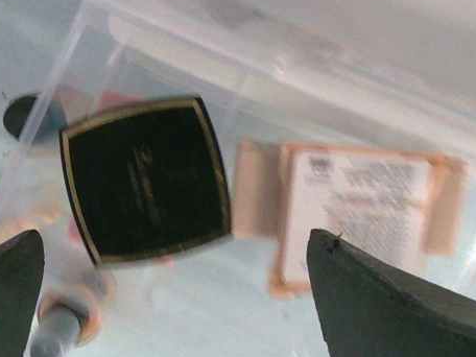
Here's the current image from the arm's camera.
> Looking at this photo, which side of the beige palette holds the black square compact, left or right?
left
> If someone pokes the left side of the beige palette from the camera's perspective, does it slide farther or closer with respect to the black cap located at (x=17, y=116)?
farther
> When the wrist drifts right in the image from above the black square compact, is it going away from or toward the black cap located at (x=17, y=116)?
away from
